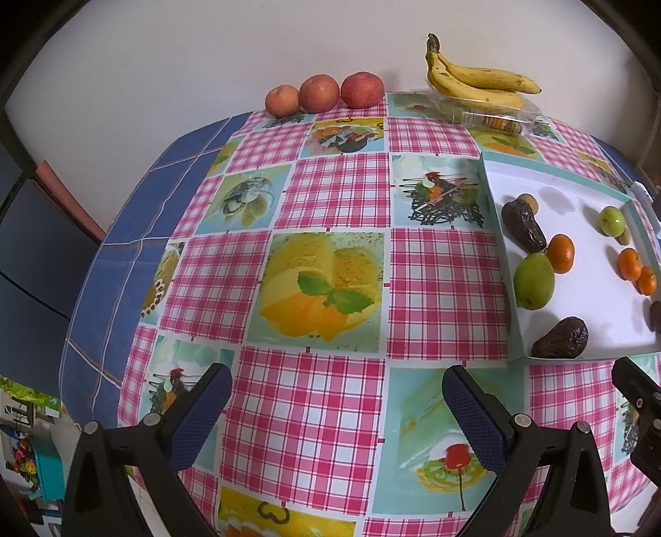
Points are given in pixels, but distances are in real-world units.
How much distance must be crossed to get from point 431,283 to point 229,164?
34.9cm

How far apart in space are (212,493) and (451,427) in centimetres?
20.3

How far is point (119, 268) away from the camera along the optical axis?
0.999 ft

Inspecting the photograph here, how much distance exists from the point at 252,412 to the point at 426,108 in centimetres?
50.1

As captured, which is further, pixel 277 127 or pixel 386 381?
pixel 277 127

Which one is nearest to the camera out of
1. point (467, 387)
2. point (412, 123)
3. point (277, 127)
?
point (467, 387)

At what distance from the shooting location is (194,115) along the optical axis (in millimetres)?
459

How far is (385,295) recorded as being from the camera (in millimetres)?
205

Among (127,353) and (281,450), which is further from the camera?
(127,353)

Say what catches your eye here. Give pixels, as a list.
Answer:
- tray [595, 343]

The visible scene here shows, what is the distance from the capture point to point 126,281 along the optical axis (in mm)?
286

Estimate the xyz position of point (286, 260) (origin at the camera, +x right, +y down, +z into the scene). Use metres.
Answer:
(-0.046, -0.029, 0.239)

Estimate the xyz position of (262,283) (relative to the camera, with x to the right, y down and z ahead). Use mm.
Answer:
(-68, -6, 232)

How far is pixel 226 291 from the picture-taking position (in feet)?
0.775

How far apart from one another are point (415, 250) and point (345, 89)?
1.094 feet

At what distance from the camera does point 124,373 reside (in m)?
0.216

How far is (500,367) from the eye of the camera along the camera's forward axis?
0.159m

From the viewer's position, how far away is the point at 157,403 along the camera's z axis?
0.193 metres
